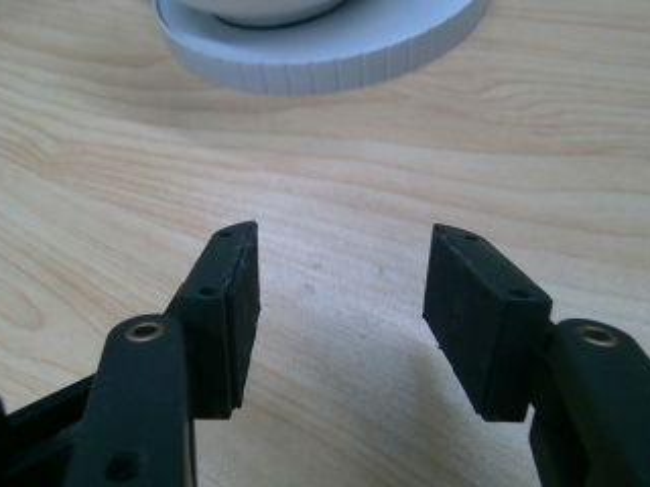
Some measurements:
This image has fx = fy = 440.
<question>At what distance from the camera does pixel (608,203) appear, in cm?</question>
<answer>14 cm</answer>
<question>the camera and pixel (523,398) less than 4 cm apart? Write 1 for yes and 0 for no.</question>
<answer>0</answer>
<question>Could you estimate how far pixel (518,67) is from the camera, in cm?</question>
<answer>18 cm</answer>
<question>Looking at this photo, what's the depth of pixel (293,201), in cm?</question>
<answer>15 cm</answer>
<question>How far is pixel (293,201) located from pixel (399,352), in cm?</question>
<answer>6 cm</answer>
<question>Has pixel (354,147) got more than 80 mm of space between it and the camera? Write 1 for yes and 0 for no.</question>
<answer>1</answer>
